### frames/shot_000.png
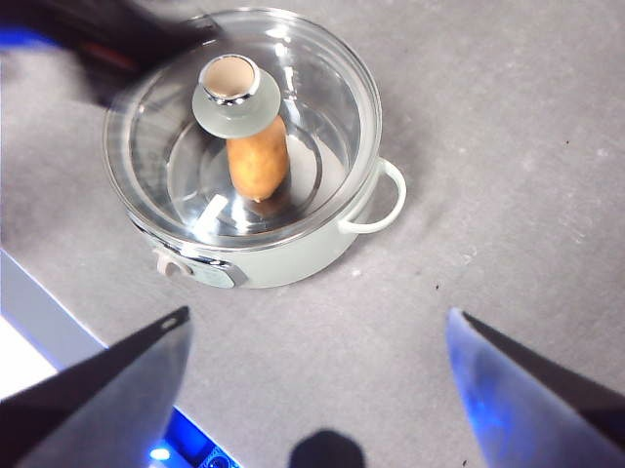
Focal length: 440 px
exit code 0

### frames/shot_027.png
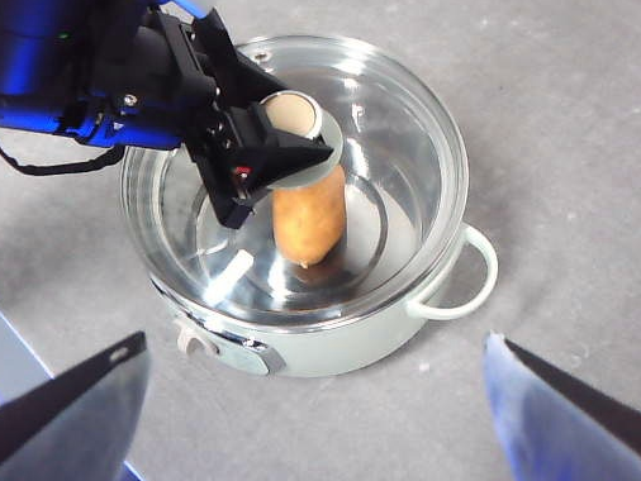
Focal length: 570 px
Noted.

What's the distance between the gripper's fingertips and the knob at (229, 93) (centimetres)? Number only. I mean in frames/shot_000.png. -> 24.1
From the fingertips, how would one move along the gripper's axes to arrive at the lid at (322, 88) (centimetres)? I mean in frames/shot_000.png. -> right: 0.3 / up: 4.9 / forward: 33.6
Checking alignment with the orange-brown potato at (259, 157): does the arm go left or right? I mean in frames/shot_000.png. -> left
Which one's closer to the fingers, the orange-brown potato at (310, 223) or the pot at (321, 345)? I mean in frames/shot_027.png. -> pot
